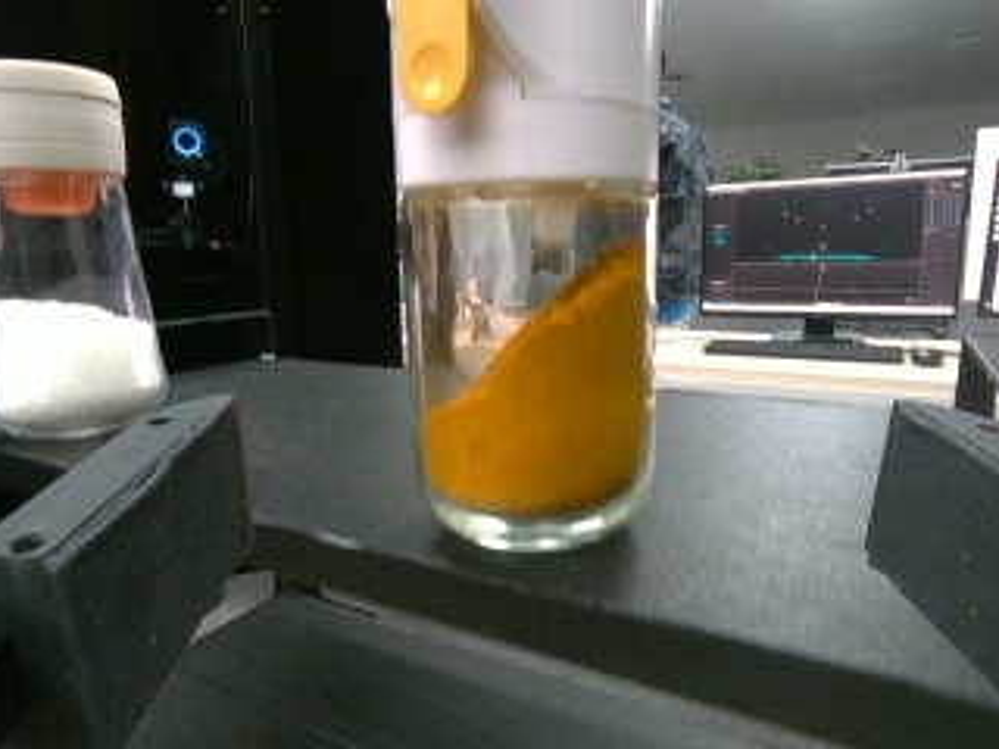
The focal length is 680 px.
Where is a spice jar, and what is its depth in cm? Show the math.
Position in the image: (73, 376)
Opposite edges: (30, 61), (79, 436)
Apparent size = √((79 - 30)² + (436 - 61)²) = 378 px
Actual size ≈ 13.0 cm
Depth = focal length × actual size / apparent size = 680 × 13.0 / 378 = 23.4 cm
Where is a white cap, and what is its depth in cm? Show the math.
Position in the image: (32, 110)
Opposite edges: (30, 168), (32, 62)
Apparent size = √((32 - 30)² + (168 - 62)²) = 106 px
Actual size ≈ 3.5 cm
Depth = focal length × actual size / apparent size = 680 × 3.5 / 106 = 22.5 cm
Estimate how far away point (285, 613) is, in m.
0.405
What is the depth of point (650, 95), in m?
0.137
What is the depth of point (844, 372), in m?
1.230
